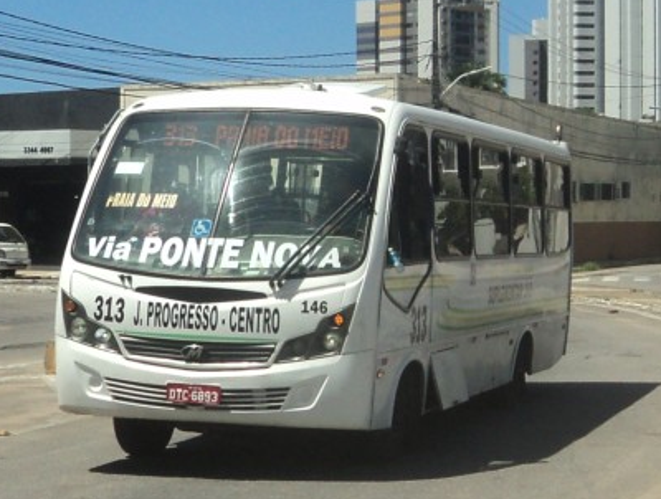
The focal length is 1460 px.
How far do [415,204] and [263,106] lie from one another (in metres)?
1.38

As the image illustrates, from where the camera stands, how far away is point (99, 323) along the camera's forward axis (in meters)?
10.3

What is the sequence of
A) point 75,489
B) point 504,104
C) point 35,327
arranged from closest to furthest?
point 75,489, point 35,327, point 504,104

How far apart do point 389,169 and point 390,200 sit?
238 mm

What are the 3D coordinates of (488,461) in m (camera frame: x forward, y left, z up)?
(11.39, -1.23, -1.65)

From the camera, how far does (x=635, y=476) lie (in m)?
10.8

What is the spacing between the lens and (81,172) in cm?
6401

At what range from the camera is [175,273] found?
1015 centimetres

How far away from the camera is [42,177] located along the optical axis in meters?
65.3

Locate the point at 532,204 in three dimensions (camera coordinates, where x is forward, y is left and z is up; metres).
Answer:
(15.12, -2.08, 0.46)

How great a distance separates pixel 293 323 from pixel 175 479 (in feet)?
4.73

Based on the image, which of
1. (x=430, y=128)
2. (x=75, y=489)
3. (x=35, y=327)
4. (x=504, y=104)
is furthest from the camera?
(x=504, y=104)

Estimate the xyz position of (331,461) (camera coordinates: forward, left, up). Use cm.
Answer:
(1118, -1, -163)

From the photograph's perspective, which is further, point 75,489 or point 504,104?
point 504,104

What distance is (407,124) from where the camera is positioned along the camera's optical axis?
11072mm

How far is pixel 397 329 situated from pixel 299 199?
3.95ft

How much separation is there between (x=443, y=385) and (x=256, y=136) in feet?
8.76

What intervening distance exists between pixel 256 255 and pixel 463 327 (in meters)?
2.89

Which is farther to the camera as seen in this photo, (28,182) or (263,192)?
(28,182)

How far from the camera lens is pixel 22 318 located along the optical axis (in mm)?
31069

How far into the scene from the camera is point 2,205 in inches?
2618

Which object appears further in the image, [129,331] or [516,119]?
[516,119]

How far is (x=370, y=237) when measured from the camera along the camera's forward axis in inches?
406
